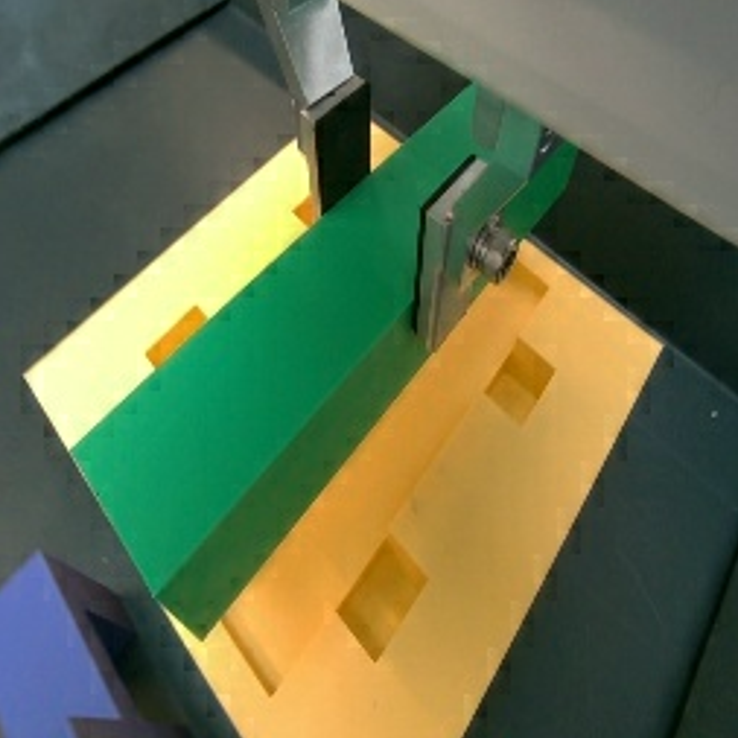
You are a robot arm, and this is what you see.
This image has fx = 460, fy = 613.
Input: Need depth of the surface at (141, 94) from the camera. Give it in mm.
Output: 399
Input: Compare the depth of the surface at (27, 176) and the surface at (651, 450). Which is farther?
Output: surface at (27, 176)
Input: Compute the depth of the surface at (476, 433) in camera coordinates. Give it in mm.
Output: 211
Input: Which is nearer to us in this shot, the surface at (132, 459) or the surface at (611, 686)?
Output: surface at (132, 459)
Input: distance camera the surface at (424, 103)
Give it in mm.
Output: 332
Input: Find the real distance, not the image one, between the surface at (611, 686) and the surface at (141, 94). Give it in mm.
Output: 473
